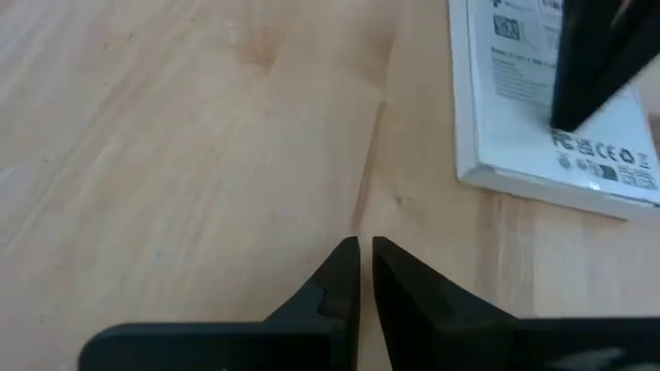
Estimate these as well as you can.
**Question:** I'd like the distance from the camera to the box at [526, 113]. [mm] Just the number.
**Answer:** 130

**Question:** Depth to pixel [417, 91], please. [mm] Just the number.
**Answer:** 141

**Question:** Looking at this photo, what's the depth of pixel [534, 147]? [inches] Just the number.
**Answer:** 4.9

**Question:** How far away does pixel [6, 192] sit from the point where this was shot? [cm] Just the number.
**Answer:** 9.4

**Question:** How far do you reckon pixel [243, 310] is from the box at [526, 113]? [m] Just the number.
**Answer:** 0.125

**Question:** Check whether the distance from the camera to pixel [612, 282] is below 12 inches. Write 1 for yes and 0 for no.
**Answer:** 1

